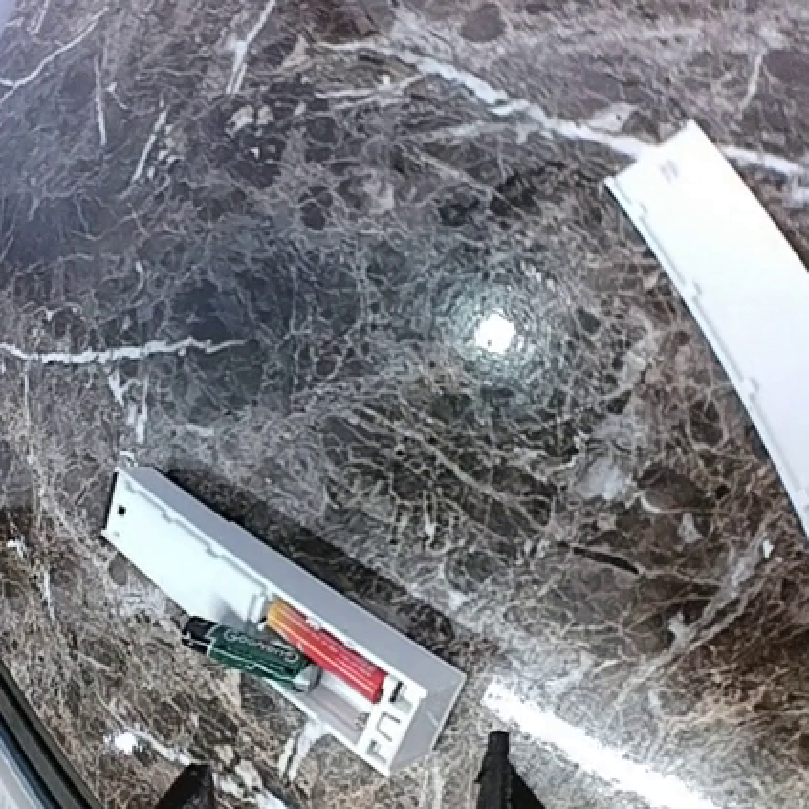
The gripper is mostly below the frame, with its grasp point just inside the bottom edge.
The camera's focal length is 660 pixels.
Operator: Estimate the sideways and vertical offset of the flat white strip at x=802, y=410 from the gripper's line of sight. Round it.
Robot: Right: 4 inches, then up: 2 inches
Operator: Still short of the flat white strip at x=802, y=410 after the jaws advance 0.9 inches straight ahead? (Y/N)
Robot: Y
Operator: does the dark green battery at x=251, y=653 fall within 1 inch of gripper tips
(Y/N)
Robot: N
Operator: what's the forward distance to the red battery at x=327, y=656 from the fingertips along the approach axis
Round it.
Robot: 3 inches
